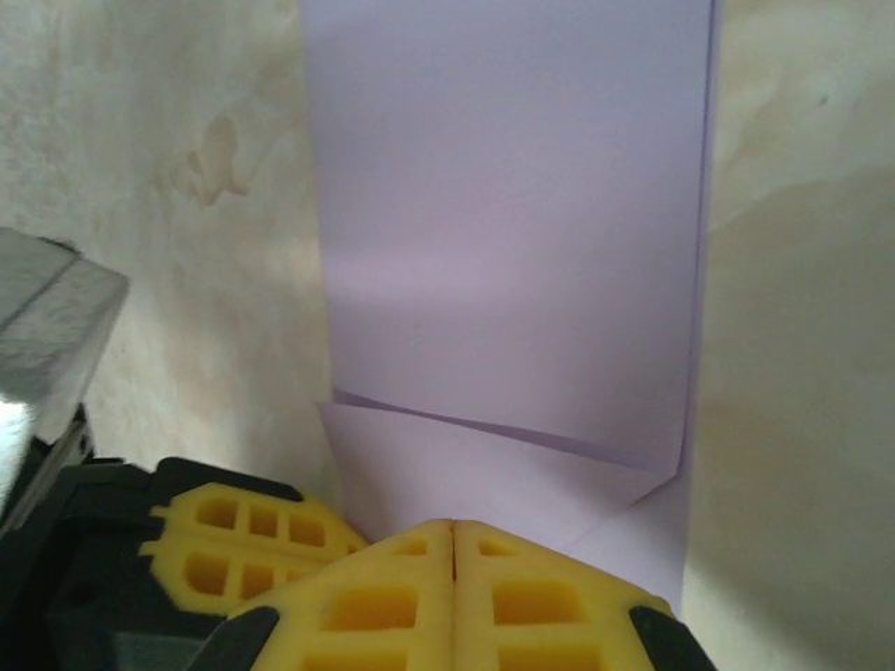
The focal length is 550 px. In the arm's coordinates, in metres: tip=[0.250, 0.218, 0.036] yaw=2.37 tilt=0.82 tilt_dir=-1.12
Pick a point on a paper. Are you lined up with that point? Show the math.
Paper: at (504, 252)
Where the gripper would land, going straight down: (544, 495)
Offset right in the picture ~ -0.011 m
Offset up in the picture ~ 0.048 m
Picture right, in the arm's axes = (cos(yaw), sin(yaw)) = (cos(2.37), sin(2.37)) = (-0.717, 0.697)
Picture up, in the arm's axes = (-sin(yaw), cos(yaw)) = (-0.697, -0.717)
Move = offset right * picture right + offset up * picture up = -0.011 * (-0.717, 0.697) + 0.048 * (-0.697, -0.717) = (-0.026, -0.042) m
Target = tip + move = (0.250, 0.218) + (-0.026, -0.042) = (0.224, 0.176) m
Length of the move = sqrt((-0.026)**2 + (-0.042)**2) = 0.049 m
Lined up (within 0.02 m)? 0.049 >= 0.02, so no
